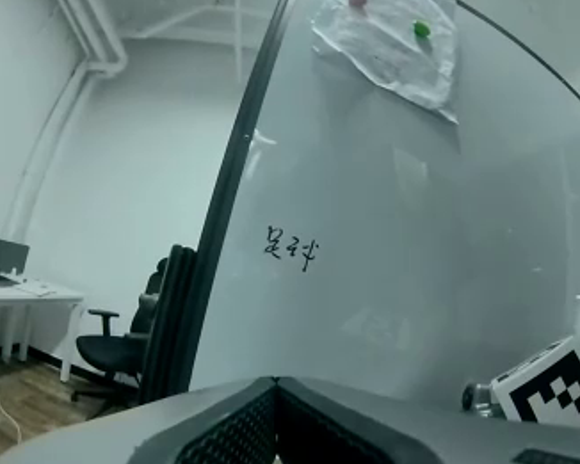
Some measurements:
Operator: Which is farther from the spot the photo was taken from, pixel 96,381 or pixel 358,34?
Robot: Pixel 96,381
Operator: Which is farther from the spot the photo was taken from, pixel 424,349 or pixel 91,112?
Robot: Pixel 91,112
Operator: Which is farther from the spot the photo was taken from, pixel 340,88 or pixel 125,365?
Robot: Pixel 125,365
Operator: In three-dimensional space, how far apart are pixel 278,194 and pixel 424,349? Round it.
Robot: ~21 centimetres
Operator: Looking at this photo, what's the depth of pixel 278,194? Round it.
Robot: ~24 centimetres
Operator: In the actual world, pixel 96,381 is how far from pixel 340,88? Round it.
Robot: ~246 centimetres
Operator: need distance pixel 358,34 to pixel 125,365
Round it.
Robot: ~184 centimetres
